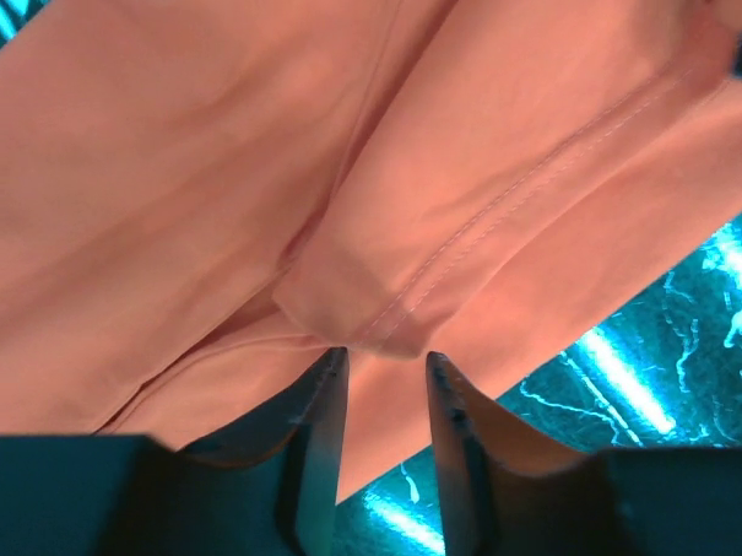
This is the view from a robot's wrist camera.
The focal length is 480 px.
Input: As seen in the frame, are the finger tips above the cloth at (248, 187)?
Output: No.
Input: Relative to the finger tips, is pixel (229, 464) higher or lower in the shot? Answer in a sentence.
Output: In the shot, pixel (229, 464) appears lower than the finger tips.
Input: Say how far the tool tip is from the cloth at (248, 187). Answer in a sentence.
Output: It's 74 millimeters.
